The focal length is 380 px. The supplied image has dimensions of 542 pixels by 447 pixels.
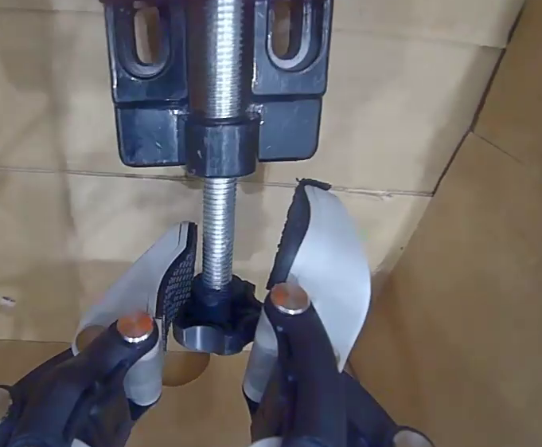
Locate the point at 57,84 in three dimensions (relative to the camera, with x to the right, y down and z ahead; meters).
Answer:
(-0.078, -0.050, 0.128)

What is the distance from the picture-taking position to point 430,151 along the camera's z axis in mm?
180

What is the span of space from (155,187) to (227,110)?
9.0cm

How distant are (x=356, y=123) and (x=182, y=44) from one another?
0.322 ft

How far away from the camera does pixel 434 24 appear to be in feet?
0.480

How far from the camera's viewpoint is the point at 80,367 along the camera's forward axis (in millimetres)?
73

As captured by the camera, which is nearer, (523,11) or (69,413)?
(69,413)

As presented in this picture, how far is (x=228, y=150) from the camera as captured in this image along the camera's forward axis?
88mm

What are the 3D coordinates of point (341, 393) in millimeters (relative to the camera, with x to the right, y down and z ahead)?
(12, 31, 77)

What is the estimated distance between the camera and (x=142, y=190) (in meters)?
0.164

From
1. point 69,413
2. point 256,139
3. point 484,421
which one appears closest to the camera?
point 69,413

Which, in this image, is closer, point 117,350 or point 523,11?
point 117,350

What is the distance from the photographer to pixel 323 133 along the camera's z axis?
0.543ft

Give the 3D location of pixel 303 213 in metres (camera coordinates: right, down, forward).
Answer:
(0.008, -0.001, 0.111)

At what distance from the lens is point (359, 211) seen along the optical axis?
7.59 inches

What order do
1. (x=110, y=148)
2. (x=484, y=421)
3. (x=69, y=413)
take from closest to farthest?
1. (x=69, y=413)
2. (x=110, y=148)
3. (x=484, y=421)

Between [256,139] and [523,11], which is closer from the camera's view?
[256,139]

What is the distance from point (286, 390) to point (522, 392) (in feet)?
0.413

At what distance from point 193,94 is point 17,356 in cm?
19.6

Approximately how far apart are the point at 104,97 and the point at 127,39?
6.3 centimetres

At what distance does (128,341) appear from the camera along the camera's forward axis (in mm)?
80

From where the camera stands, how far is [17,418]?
0.207ft

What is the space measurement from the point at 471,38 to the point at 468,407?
0.487 feet
